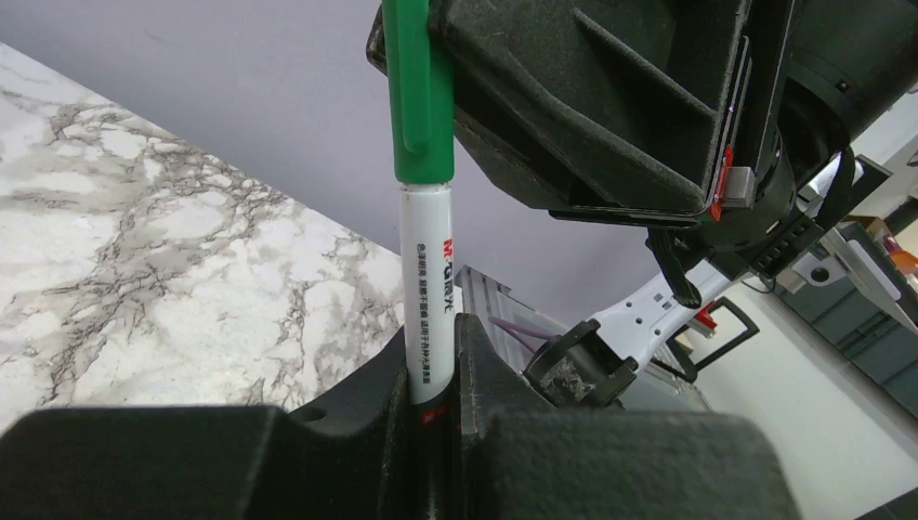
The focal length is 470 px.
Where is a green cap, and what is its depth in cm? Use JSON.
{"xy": [419, 65], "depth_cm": 7.6}
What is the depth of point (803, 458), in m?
1.955
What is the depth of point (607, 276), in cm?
75.5
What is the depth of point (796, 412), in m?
2.061
